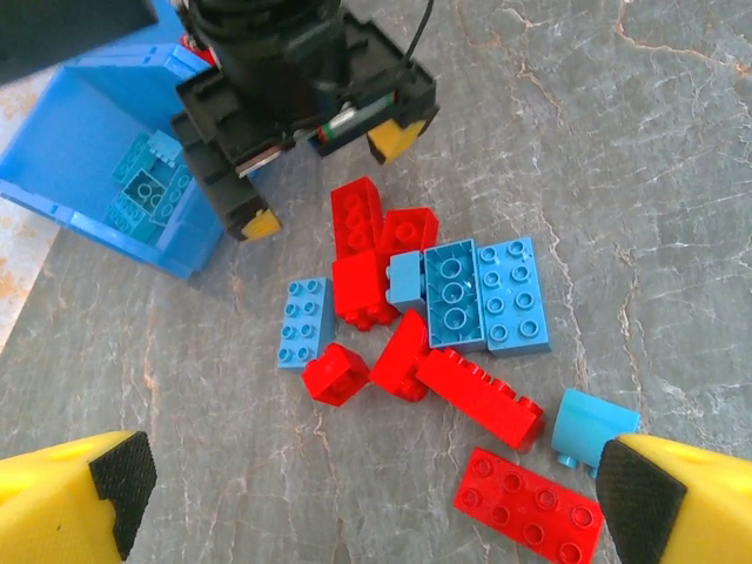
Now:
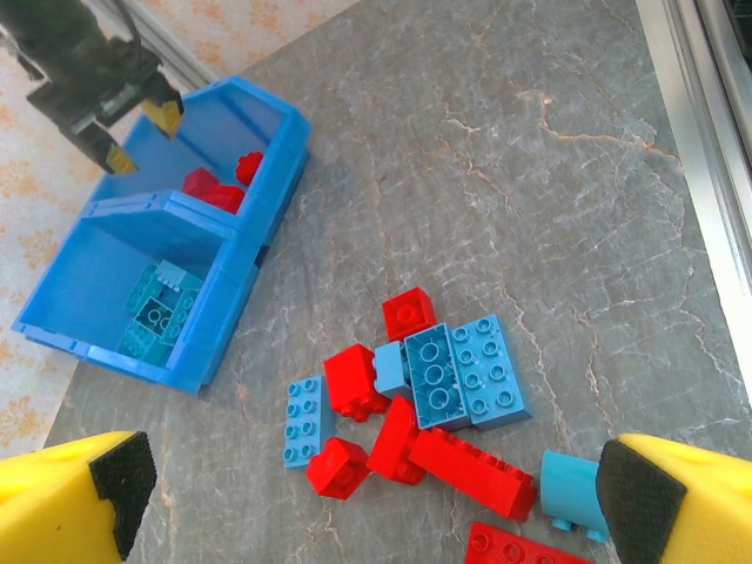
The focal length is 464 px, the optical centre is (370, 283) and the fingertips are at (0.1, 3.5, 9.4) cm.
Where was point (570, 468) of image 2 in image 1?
[588, 408]
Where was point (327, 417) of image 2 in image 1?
[327, 322]
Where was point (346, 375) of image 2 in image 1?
[355, 281]
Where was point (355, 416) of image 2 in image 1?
[358, 324]
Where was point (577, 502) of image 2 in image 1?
[587, 442]
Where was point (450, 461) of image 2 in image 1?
[461, 385]
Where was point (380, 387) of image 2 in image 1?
[391, 298]
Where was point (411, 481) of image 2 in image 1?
[413, 398]
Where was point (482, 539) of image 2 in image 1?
[483, 465]
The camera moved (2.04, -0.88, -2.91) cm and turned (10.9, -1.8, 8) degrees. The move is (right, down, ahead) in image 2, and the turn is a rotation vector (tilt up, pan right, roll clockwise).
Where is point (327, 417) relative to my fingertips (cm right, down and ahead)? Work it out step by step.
Match in image 1: (327, 322)
Lens distortion: small
Corrected for the turn = (327, 322) rotated by (-10.9, 1.8, -8) degrees = (353, 418)
Parallax in x = 353 - 327 = 26 px
Pixels from centre = 353 - 370 = -17 px
Depth = (focal length * move right - pixels from centre * move ahead) / parallax = (464 * 2.04 - (-17) * (-2.91)) / 26 = (946.56 - 49.47) / 26 = 897.09 / 26 = 34.5 cm
Right of the camera = (x - centre x) * depth / focal length = (327 - 370) * 34.5 / 464 = -3.2 cm
Down from the camera = (y - centre y) * depth / focal length = (417 - 283) * 34.5 / 464 = 10.0 cm
Offset = (right, down, depth) - fingertips = (-3.2, 10.0, 34.5) - (0.1, 3.5, 9.4) = (-3.3, 6.5, 25.1) cm
Between the fingers? no
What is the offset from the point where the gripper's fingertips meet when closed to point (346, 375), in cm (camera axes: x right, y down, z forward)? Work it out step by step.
Match in image 1: (355, 281)
Lens distortion: small
Corrected for the turn = (355, 281) rotated by (-10.9, 1.8, -8) degrees = (376, 371)
Parallax in x = 376 - 346 = 30 px
Pixels from centre = 376 - 370 = 6 px
Depth = (focal length * move right - pixels from centre * move ahead) / parallax = (464 * 2.04 - 6 * (-2.91)) / 30 = (946.56 - (-17.46)) / 30 = 964.02 / 30 = 32.1 cm
Right of the camera = (x - centre x) * depth / focal length = (346 - 370) * 32.1 / 464 = -1.7 cm
Down from the camera = (y - centre y) * depth / focal length = (375 - 283) * 32.1 / 464 = 6.4 cm
Offset = (right, down, depth) - fingertips = (-1.7, 6.4, 32.1) - (0.1, 3.5, 9.4) = (-1.8, 2.9, 22.7) cm
Between the fingers? no
